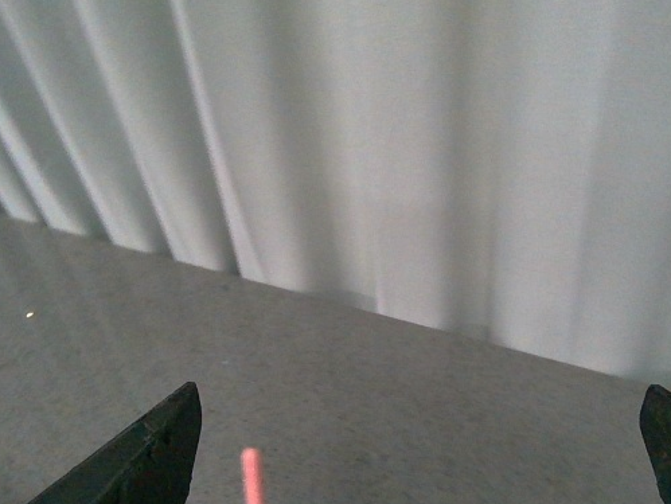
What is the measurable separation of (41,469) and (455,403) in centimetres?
40.9

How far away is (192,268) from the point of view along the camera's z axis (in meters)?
0.79

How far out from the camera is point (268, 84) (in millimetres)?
551

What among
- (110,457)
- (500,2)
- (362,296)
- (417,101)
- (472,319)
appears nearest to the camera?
(110,457)

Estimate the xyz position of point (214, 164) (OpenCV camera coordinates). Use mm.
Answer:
(-140, -101, 638)

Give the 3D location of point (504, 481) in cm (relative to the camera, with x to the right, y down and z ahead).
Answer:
(14.4, 19.5, 43.7)

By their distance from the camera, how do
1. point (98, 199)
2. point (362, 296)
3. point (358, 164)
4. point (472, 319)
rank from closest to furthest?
1. point (358, 164)
2. point (472, 319)
3. point (362, 296)
4. point (98, 199)

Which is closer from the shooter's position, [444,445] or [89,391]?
[444,445]

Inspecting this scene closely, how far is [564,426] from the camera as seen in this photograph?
471mm

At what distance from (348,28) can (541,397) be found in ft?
1.26

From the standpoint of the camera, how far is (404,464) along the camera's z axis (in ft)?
1.53

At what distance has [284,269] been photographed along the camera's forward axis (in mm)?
706

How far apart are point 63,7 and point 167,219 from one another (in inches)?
10.66

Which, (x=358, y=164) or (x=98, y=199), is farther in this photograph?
(x=98, y=199)

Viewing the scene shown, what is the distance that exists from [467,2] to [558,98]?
107mm

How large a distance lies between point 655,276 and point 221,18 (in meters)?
0.46

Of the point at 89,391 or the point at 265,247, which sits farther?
the point at 265,247

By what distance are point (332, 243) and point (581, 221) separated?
0.32 meters

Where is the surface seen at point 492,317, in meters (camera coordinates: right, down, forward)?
(0.179, 0.075, 0.598)

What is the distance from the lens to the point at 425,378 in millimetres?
548

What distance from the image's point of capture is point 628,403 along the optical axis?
0.48 meters

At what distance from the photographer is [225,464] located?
0.50m

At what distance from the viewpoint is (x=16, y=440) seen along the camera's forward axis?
0.56 m
